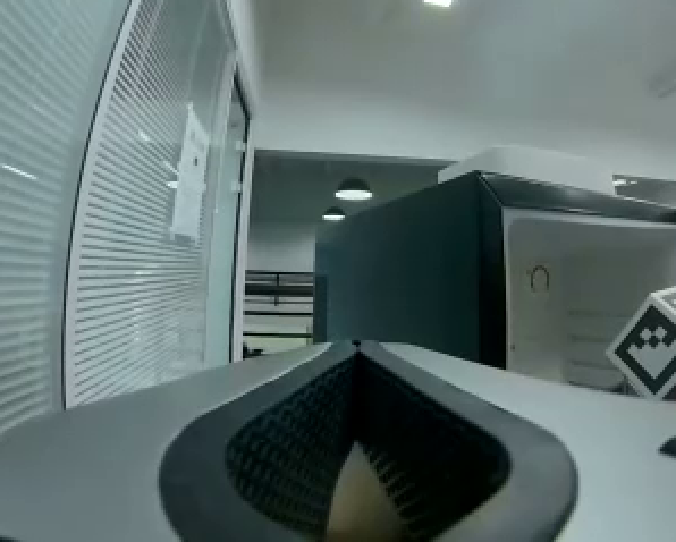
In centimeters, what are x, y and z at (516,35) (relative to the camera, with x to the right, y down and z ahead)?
(175.4, -218.9, 254.2)

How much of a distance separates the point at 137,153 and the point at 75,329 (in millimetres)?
473

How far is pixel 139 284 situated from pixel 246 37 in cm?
174.1

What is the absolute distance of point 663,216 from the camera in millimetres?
322

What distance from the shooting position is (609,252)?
1.459ft

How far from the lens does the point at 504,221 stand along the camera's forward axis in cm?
21.3

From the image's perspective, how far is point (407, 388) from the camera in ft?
0.304

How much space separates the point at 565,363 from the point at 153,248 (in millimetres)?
1059

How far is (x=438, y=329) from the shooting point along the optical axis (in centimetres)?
24.4

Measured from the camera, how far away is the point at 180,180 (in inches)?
45.64

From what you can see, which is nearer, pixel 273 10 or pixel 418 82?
pixel 273 10

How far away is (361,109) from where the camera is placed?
9.267 feet

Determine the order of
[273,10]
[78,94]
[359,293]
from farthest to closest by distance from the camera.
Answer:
[273,10], [78,94], [359,293]

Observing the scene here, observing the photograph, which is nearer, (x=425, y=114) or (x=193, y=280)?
(x=193, y=280)

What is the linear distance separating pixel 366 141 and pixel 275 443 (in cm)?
299.2

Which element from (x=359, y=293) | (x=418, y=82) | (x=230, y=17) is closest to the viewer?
(x=359, y=293)

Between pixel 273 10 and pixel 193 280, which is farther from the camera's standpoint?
pixel 273 10

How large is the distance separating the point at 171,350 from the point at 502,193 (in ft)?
4.109

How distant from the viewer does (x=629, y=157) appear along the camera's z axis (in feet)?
10.552

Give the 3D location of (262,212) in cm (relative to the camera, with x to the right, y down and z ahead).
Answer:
(-84.6, -63.1, 373.4)

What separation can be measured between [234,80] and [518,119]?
280.2cm

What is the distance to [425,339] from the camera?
26.1cm

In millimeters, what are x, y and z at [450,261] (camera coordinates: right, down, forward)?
(77, -4, 232)
